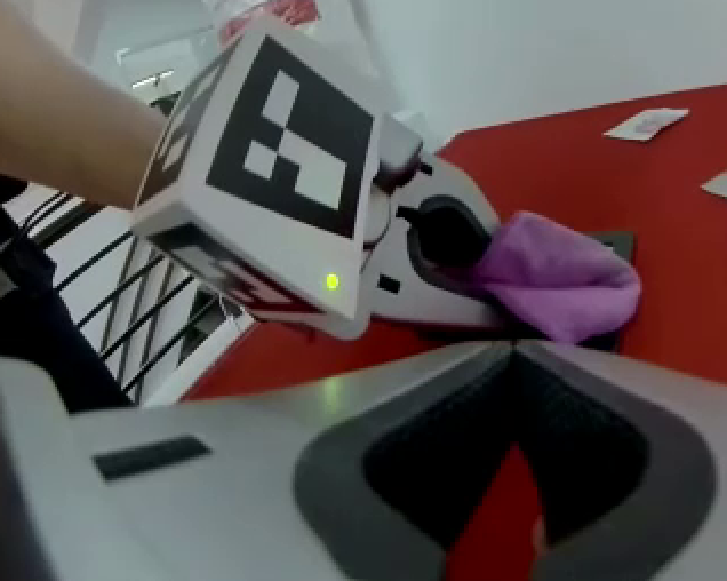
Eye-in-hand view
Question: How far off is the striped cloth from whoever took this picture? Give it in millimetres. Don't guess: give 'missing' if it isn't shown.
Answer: missing

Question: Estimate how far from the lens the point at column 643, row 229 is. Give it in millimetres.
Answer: About 216 mm.

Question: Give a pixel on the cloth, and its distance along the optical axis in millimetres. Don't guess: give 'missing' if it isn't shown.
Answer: column 556, row 271, 171 mm

